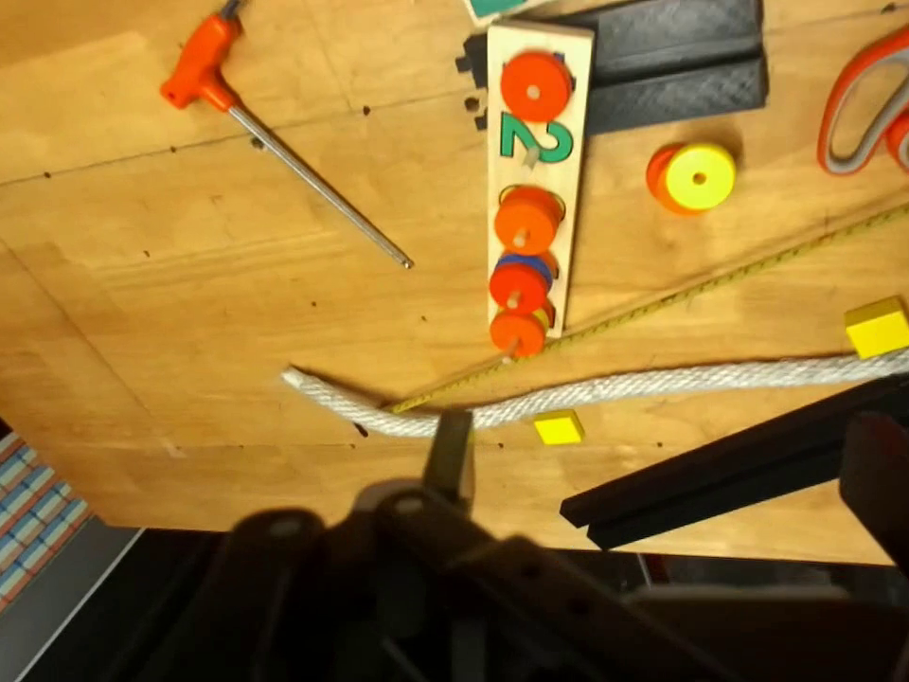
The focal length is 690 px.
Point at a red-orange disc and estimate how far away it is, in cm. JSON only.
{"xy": [537, 87], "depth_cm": 35.5}
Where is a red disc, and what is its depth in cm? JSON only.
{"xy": [519, 286], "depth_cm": 42.5}
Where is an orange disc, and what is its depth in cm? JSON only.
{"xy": [528, 219], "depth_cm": 40.0}
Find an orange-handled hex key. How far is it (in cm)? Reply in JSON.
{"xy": [205, 66], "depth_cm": 41.9}
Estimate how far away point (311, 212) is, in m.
0.492
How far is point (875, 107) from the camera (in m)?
0.358
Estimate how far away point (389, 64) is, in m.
0.407
